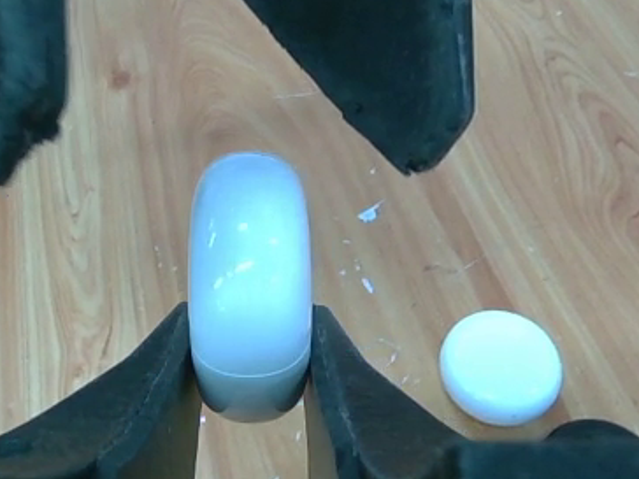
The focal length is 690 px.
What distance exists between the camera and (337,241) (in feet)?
1.111

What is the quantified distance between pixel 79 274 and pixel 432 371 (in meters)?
0.171

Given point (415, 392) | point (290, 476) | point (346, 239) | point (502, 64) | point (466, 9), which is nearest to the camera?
point (466, 9)

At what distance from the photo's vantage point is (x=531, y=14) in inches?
17.34

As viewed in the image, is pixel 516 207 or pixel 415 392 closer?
pixel 415 392

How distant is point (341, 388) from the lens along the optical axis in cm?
9.7

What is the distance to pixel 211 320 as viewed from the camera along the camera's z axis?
11.0 cm

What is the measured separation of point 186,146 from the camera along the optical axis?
0.371 m

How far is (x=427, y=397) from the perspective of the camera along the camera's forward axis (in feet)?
0.966

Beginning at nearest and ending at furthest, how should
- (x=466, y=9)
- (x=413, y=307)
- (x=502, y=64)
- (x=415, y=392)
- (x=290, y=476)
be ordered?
(x=466, y=9) → (x=290, y=476) → (x=415, y=392) → (x=413, y=307) → (x=502, y=64)

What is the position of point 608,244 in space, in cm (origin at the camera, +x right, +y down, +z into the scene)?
(14.1, 0.3, 34.1)

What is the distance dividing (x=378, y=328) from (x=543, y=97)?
0.597ft

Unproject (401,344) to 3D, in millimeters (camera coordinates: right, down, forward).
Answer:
(36, 47, 308)

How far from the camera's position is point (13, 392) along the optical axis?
0.950ft

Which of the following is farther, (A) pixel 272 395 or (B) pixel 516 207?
(B) pixel 516 207

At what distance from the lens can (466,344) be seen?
11.28 inches

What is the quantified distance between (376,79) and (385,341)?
216 millimetres

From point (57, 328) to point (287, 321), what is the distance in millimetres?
230

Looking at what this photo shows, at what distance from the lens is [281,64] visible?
41.1 cm

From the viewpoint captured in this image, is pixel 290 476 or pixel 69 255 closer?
pixel 290 476

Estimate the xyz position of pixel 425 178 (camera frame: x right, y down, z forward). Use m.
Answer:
(0.055, -0.032, 0.363)

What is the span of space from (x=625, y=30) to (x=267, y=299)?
40.5 centimetres

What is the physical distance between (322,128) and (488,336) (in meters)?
0.154
